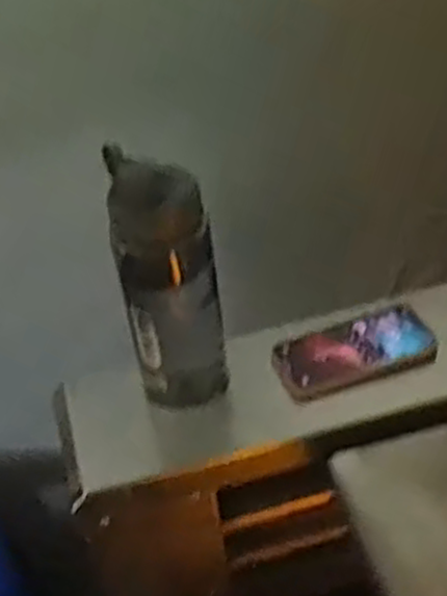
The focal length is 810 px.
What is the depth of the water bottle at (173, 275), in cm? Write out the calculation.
Endpoints: (148, 159), (183, 408)
Real size ≈ 23.5 cm
Size in pixels = √((183 - 148)² + (408 - 159)²) = 251 px
Distance from the camera = focal length × real size / size in pixels = 810 × 23.5 / 251 = 75.8 cm
